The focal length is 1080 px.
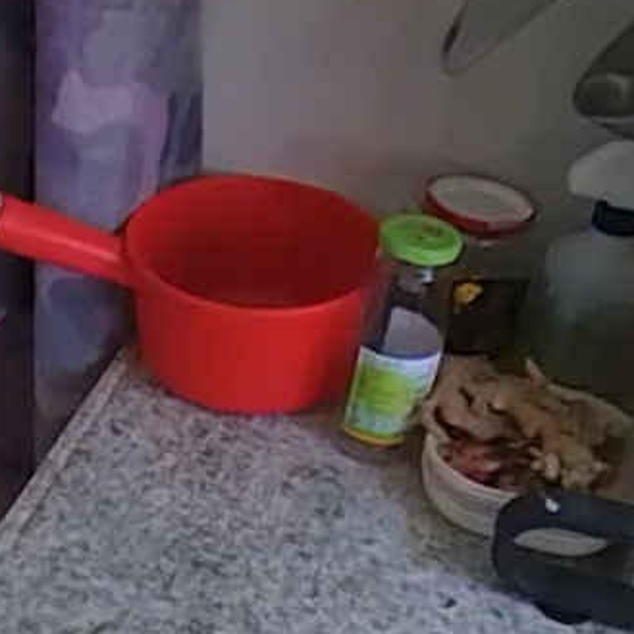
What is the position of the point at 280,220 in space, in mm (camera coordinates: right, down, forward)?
(-29, -72, 827)

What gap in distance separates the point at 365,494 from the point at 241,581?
0.389ft

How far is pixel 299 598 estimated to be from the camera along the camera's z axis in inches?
24.45

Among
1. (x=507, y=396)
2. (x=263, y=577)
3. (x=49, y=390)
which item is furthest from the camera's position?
(x=49, y=390)

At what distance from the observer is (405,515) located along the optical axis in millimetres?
699

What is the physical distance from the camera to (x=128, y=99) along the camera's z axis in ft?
2.34

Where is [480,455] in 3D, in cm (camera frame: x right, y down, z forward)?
(10.2, 8.8, 69.6)

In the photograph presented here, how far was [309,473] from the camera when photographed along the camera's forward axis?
71.4cm

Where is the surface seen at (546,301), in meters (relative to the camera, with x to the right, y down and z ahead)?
(0.151, -0.009, 0.752)

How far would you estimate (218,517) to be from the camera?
665 mm

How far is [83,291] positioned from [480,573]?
0.33 meters

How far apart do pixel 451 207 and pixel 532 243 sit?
60 millimetres

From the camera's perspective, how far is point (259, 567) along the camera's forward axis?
0.64 metres

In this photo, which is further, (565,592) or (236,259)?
(236,259)

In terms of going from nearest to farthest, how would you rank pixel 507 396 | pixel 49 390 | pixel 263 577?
pixel 263 577 → pixel 507 396 → pixel 49 390

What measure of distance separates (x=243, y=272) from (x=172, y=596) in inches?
12.22

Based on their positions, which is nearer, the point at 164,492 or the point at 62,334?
the point at 164,492

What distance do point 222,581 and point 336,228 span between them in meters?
0.29

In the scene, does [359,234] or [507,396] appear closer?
[507,396]

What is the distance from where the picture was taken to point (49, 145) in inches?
27.88

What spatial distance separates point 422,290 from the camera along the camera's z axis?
2.436ft

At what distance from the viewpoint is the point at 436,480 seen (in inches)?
27.42
